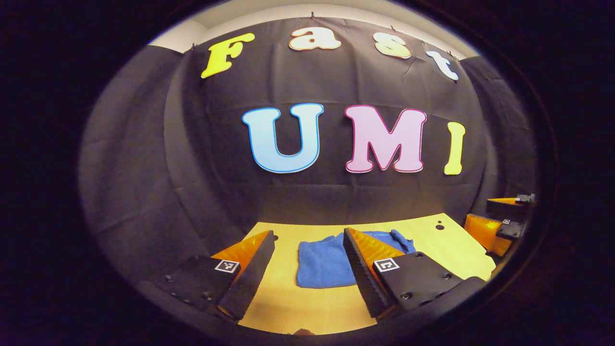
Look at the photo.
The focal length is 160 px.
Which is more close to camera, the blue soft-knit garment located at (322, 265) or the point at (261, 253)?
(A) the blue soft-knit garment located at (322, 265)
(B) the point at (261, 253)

B

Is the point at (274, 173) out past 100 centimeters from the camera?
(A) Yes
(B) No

B

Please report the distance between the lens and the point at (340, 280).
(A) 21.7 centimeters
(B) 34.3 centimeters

B

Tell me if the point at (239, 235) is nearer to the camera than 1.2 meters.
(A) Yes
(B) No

A

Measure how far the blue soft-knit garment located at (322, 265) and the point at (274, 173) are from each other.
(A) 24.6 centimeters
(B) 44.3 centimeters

B

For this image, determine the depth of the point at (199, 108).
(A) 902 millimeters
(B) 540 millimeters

B

